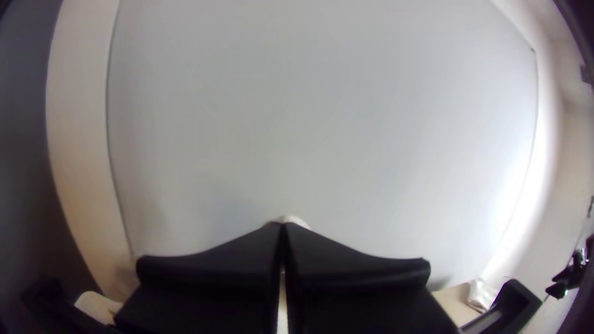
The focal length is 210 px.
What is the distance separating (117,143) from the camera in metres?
0.502

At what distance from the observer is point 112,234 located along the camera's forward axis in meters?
0.629

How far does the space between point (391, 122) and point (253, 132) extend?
345 millimetres

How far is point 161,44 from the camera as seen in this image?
41.5 centimetres

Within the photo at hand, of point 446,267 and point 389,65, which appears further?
point 446,267

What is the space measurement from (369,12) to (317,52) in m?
0.191

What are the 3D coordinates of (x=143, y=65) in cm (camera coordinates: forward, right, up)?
(43.0, -37.1, 28.4)

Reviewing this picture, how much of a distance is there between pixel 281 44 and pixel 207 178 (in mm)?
375

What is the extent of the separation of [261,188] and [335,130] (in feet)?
0.765

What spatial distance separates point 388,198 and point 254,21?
23.05 inches

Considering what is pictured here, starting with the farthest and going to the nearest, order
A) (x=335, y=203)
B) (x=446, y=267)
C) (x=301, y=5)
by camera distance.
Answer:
(x=446, y=267)
(x=335, y=203)
(x=301, y=5)

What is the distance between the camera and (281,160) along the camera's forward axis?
1.688ft

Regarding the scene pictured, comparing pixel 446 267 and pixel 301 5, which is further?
pixel 446 267

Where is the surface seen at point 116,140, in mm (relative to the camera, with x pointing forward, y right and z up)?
(498, -499, 94)

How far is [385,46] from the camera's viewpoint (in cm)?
41.8

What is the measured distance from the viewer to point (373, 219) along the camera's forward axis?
57.8 centimetres

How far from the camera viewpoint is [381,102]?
46.5cm

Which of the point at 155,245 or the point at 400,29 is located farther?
the point at 155,245

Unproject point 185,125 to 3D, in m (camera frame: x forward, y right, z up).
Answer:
(0.484, -0.240, 0.114)

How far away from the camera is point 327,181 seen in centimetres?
53.4

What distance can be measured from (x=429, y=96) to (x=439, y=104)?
45 mm

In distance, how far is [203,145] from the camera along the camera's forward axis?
19.71 inches

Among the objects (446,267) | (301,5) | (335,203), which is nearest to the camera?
(301,5)
